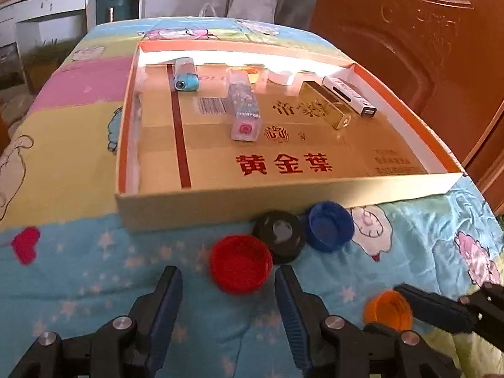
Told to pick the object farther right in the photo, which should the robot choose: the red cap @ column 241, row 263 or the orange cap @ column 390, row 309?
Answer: The orange cap.
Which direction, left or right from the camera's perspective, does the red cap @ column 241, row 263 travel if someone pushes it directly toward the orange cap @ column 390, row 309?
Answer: Right.
